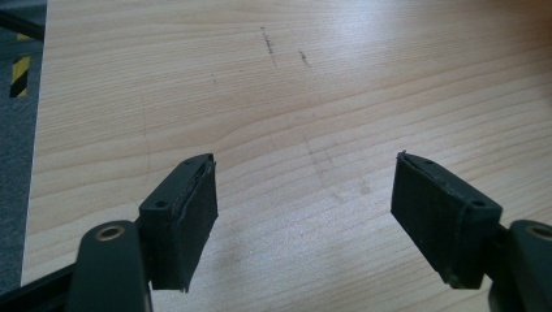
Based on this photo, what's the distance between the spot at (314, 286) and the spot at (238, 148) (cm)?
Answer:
Straight line: 8.3 centimeters.
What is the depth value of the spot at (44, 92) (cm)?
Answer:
Its depth is about 17.3 centimeters.
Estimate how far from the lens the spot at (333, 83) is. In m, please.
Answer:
0.191 meters.
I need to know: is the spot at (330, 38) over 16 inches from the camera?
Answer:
no
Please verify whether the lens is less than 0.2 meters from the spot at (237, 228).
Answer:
yes
